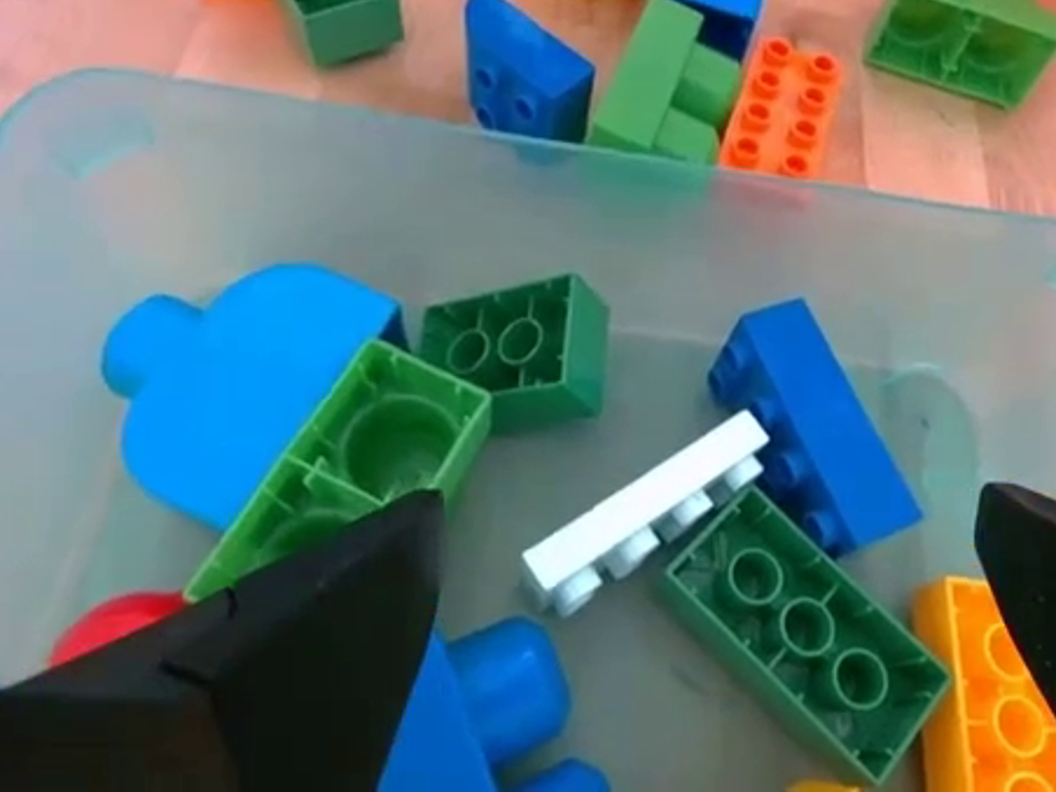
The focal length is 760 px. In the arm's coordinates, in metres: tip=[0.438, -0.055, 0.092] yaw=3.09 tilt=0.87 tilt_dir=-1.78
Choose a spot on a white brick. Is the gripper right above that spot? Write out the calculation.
White brick: at (648, 512)
Spot straight below the gripper: (612, 632)
Error right in the picture ≈ 0.003 m
Error up in the picture ≈ 0.020 m
Picture right, in the arm's axes = (cos(yaw), sin(yaw)) = (cos(3.09), sin(3.09)) = (-0.999, 0.052)
Picture up, in the arm's axes = (-sin(yaw), cos(yaw)) = (-0.052, -0.999)
Move = error right × picture right + error up × picture up = 0.003 × (-0.999, 0.052) + 0.020 × (-0.052, -0.999) = (-0.004, -0.020) m
Goal = tip + move = (0.438, -0.055) + (-0.004, -0.020) = (0.434, -0.075) m
Distance to move = √((-0.004)² + (-0.020)²) = 0.02040 m
Lined up (within 0.02 m)? 0.02040 ≥ 0.02, so no
